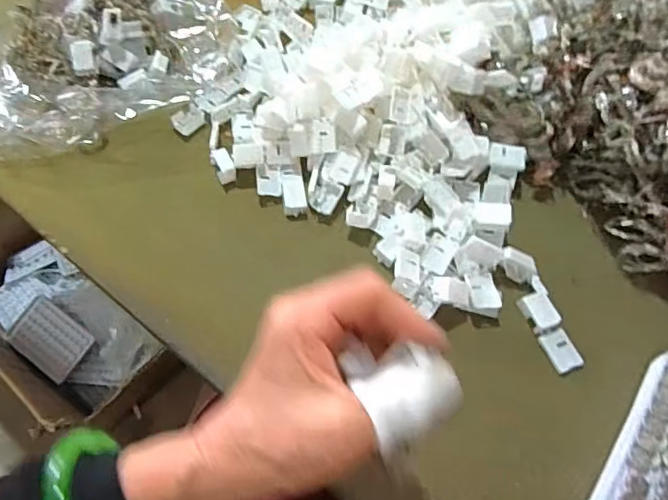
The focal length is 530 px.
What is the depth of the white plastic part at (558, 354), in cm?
36.9
